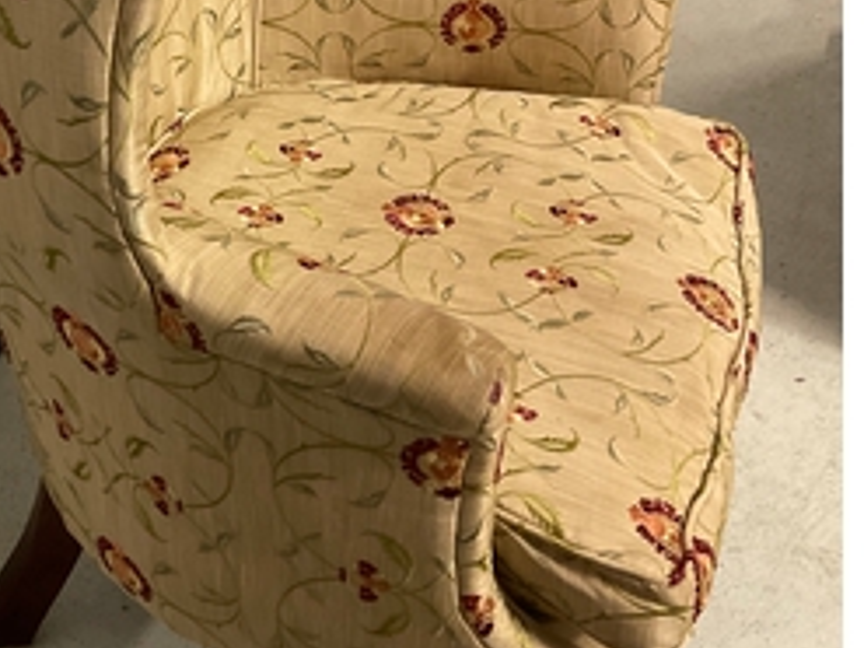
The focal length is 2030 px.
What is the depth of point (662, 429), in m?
1.633
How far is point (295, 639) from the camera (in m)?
1.655
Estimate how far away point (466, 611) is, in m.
1.567
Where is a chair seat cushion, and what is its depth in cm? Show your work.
Position in the image: (543, 285)
Endpoints: (285, 89), (725, 495)
Apparent size = sqrt((725 - 285)**2 + (495 - 89)**2) = 599 px
Actual size ~ 51.6 cm
Depth = focal length * actual size / apparent size = 2030 * 51.6 / 599 = 174.9 cm
